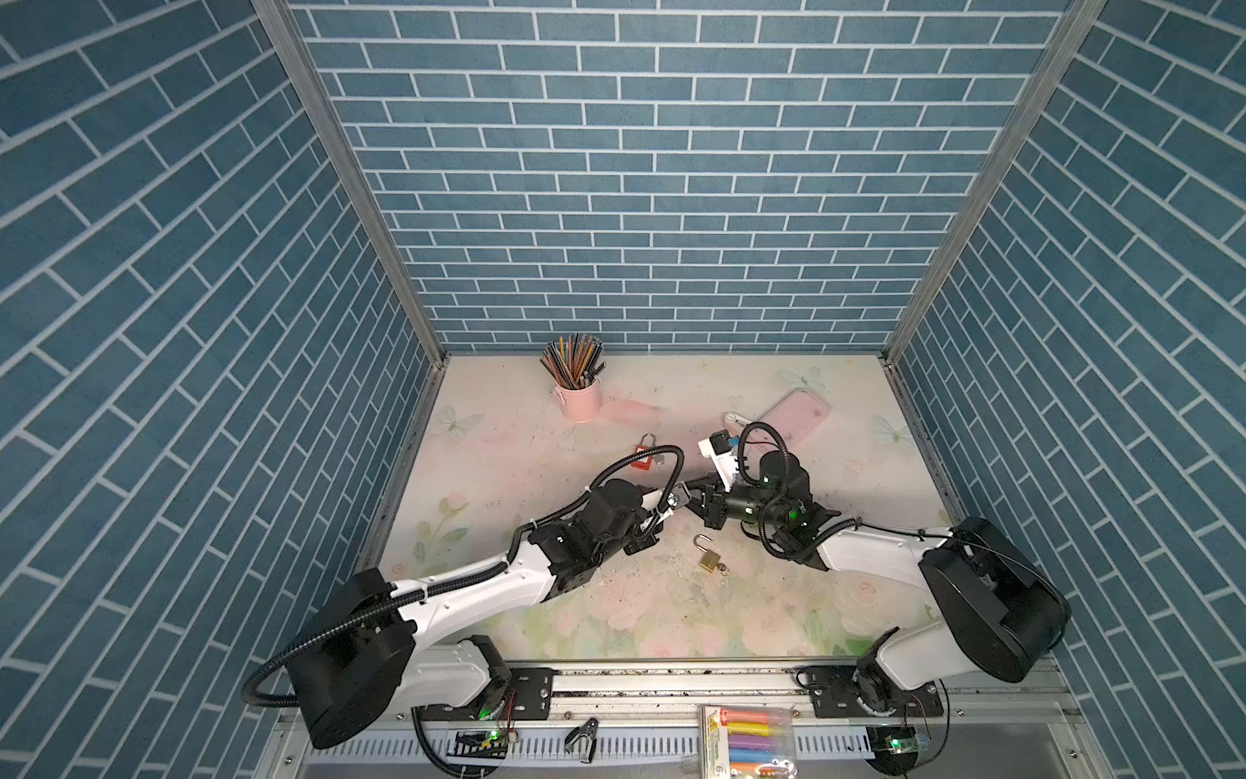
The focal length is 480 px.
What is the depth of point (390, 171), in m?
0.910
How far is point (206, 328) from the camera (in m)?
0.608
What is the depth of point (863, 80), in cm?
79.5
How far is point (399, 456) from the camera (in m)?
1.093
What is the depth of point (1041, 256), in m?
0.809
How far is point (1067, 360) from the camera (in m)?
0.756
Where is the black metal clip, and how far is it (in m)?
(588, 729), 0.708 m
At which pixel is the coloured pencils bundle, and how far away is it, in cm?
(575, 361), 105.4 cm
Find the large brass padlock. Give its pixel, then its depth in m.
(708, 560), 0.882 m
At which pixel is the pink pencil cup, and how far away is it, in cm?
(583, 406), 106.7 cm
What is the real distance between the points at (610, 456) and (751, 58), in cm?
76.9
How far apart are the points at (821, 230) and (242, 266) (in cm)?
100.2
